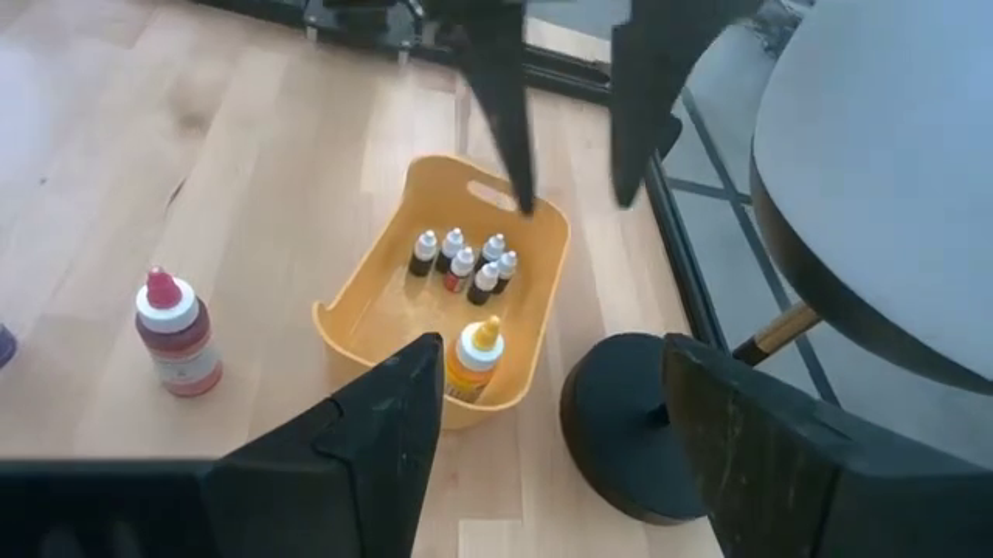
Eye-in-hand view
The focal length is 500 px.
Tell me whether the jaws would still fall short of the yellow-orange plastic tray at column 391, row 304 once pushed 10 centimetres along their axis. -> yes
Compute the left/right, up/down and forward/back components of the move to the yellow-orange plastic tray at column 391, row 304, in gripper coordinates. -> left 9.5 centimetres, down 11.1 centimetres and forward 28.2 centimetres
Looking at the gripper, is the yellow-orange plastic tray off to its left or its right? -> left
